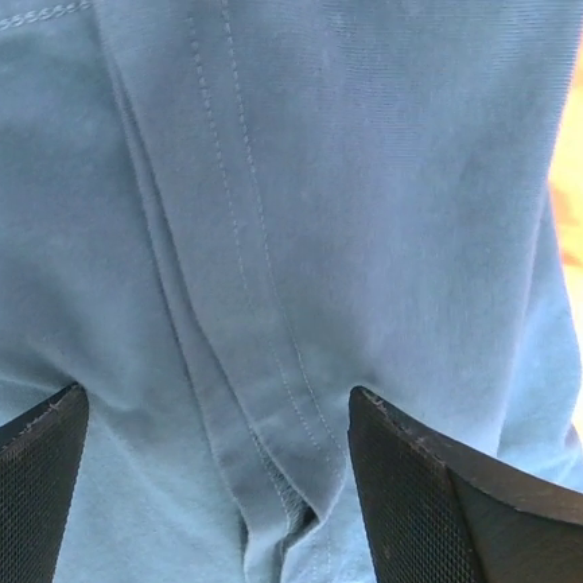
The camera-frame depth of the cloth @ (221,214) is 12.6 cm.
